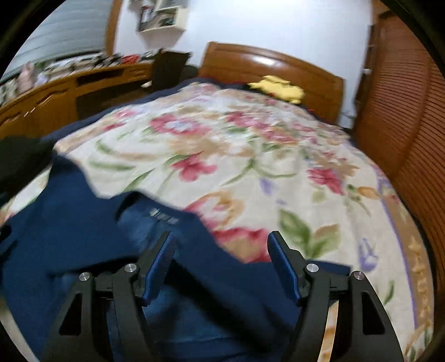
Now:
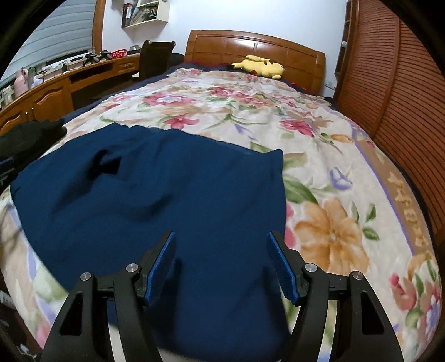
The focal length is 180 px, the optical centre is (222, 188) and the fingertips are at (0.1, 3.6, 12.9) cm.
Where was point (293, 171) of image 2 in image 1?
[327, 258]
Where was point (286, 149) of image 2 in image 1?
[318, 219]
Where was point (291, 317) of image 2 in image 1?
out of view
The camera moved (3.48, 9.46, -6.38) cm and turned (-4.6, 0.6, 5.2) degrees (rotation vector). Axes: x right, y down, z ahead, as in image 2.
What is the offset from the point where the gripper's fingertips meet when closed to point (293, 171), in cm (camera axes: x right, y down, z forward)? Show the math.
Same point in image 1: (327, 258)
Lens distortion: too large to triangulate
Depth: about 27.1 cm
Right of the camera: about 11.4 cm
Down from the camera: about -2.8 cm
From the fingertips = (right, down, depth) - fingertips = (11.4, -2.8, 27.1) - (0.1, 3.6, 12.9) = (11.3, -6.4, 14.2) cm
Between the fingers? no
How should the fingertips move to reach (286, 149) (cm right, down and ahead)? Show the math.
Same point in image 1: (318, 219)
Lens distortion: too large to triangulate
Depth: about 33.3 cm
Right of the camera: about 12.5 cm
Down from the camera: about -7.9 cm
From the fingertips = (right, down, depth) - fingertips = (12.5, -7.9, 33.3) - (0.1, 3.6, 12.9) = (12.4, -11.5, 20.4) cm
Between the fingers? no
